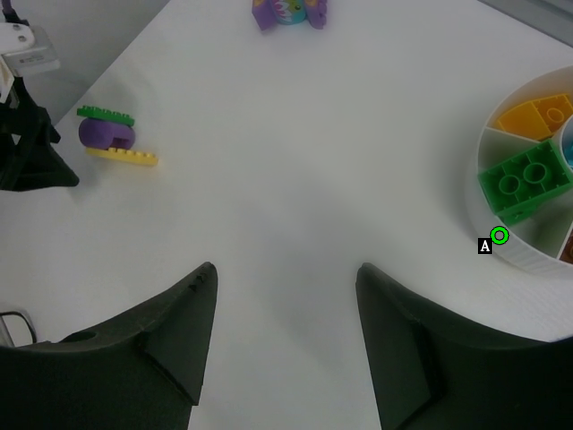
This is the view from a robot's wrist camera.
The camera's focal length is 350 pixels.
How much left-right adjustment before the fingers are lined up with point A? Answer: 15.3 centimetres to the right
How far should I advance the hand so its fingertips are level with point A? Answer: 7.6 centimetres
